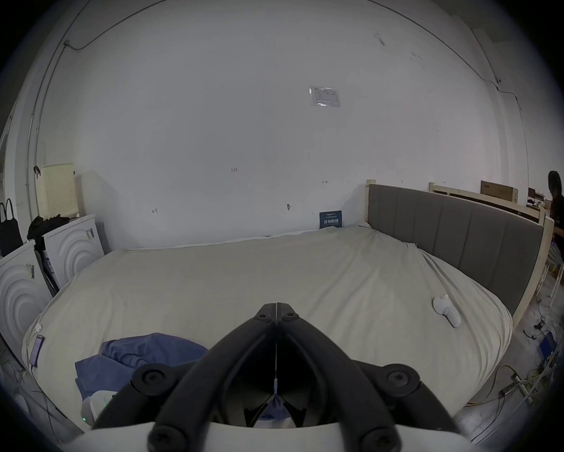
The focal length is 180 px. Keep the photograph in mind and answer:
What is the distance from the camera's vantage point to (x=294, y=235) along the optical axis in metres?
1.14

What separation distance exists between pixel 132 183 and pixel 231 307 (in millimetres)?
1236

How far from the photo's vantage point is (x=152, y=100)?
34.05 inches

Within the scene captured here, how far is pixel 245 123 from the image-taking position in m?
1.04

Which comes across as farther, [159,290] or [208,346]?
[159,290]

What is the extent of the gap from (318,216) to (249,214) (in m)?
0.49

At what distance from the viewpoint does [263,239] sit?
1.12 m

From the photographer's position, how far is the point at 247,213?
3.920 feet

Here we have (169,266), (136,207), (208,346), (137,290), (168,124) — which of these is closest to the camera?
(208,346)

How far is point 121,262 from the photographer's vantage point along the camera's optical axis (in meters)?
0.80

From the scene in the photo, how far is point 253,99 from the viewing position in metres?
1.00

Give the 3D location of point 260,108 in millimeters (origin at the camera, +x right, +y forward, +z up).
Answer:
(-139, 1025, 786)

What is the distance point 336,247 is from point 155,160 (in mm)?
1320

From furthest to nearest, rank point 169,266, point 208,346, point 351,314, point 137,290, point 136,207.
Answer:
1. point 136,207
2. point 169,266
3. point 137,290
4. point 351,314
5. point 208,346

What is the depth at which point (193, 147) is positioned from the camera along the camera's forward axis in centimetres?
102.7

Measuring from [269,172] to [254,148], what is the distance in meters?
0.19

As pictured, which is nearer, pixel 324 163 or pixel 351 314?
pixel 351 314

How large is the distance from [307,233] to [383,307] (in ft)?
2.43

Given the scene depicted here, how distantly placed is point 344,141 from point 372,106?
0.44 m

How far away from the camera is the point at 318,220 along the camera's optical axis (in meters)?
1.28

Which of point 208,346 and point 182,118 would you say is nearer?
point 208,346

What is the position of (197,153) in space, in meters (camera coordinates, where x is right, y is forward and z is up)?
(-0.560, 1.044, 0.485)

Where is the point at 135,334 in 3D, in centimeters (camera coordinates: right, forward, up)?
(-44.4, 34.8, -33.0)
